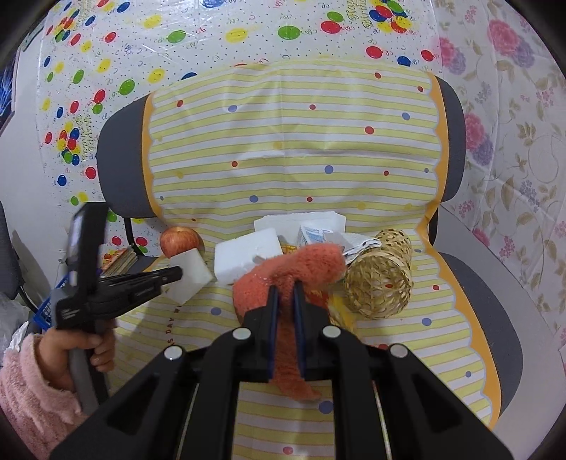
Input: Tell me how far into the scene the orange fuzzy cloth near [301, 264] sits, measured from the camera.
Output: around 137 mm
Input: Of the striped yellow cover near [293, 155] and the woven basket near [380, 279], is the latter farther from the camera? Yes or no?
Output: no
Input: I want to know how far the small milk carton near [311, 235] is from the camera.
Output: around 376 mm
Input: From the camera, how far is the surface at [406, 105]?
Output: around 278 mm
Input: Say how far the orange fuzzy cloth near [301, 264] is from the woven basket near [380, 279].
Output: around 142 mm
Input: What is the distance between the small milk carton near [311, 235] and the surface at [316, 317], measured point to point?
Output: around 288 mm
Input: How far away does the surface at [355, 325] sit from the point where this was shot?
Output: around 253 mm
